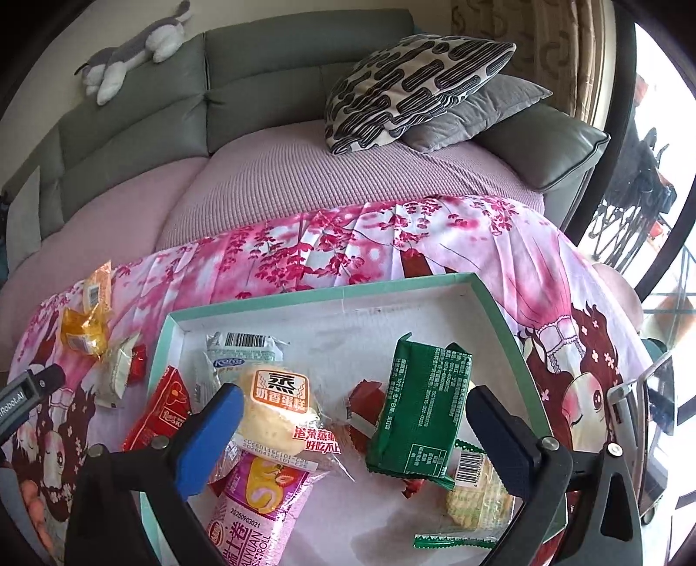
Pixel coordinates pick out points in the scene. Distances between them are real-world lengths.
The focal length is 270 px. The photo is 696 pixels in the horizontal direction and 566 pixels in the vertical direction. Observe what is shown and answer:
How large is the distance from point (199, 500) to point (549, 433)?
25.8 cm

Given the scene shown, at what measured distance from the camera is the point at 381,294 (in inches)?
9.05

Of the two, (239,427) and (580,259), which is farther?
(580,259)

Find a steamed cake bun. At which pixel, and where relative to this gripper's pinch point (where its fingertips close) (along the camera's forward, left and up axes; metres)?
(278, 405), offset (0.000, 0.040, -0.014)

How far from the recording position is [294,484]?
12.7 cm

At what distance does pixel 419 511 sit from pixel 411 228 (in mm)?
293

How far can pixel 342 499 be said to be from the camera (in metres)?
0.14

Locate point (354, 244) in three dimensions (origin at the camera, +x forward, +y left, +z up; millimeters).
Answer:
(295, -2, 70)

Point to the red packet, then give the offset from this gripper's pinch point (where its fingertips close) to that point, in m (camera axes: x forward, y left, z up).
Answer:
(159, 412), offset (0.001, 0.127, -0.032)

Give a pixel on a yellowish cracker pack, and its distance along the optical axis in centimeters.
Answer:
[473,492], 12.3 centimeters

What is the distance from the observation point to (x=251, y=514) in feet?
0.36

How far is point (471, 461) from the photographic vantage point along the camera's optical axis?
0.14m

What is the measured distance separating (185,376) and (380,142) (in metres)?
0.49

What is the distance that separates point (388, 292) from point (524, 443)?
176 millimetres

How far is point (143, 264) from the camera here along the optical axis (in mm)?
302

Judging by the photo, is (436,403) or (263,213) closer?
(436,403)

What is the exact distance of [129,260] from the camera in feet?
1.17

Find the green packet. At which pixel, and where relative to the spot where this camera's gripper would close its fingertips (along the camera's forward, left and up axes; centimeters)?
(419,418), offset (-0.7, -3.2, -1.8)

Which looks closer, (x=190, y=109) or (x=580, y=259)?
(x=580, y=259)

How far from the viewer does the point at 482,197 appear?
0.37 m

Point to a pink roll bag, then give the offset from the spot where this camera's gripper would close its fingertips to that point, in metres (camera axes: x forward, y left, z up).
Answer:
[257,510], offset (-0.018, 0.055, -0.077)

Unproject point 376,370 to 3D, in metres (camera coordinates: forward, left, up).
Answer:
(0.203, -0.018, -0.049)
